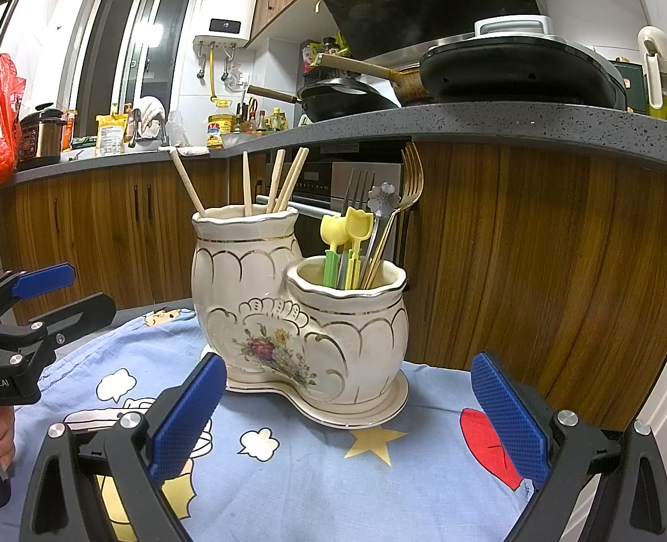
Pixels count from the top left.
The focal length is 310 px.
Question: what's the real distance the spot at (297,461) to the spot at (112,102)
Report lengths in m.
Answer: 2.113 m

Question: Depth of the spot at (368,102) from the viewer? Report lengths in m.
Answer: 0.914 m

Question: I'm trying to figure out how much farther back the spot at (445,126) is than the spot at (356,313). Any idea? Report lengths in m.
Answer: 0.169 m

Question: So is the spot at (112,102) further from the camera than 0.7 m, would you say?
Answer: Yes

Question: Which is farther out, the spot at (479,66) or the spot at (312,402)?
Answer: The spot at (479,66)

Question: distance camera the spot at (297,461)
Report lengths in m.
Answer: 0.180 m

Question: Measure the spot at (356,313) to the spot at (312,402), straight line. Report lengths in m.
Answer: 0.080 m

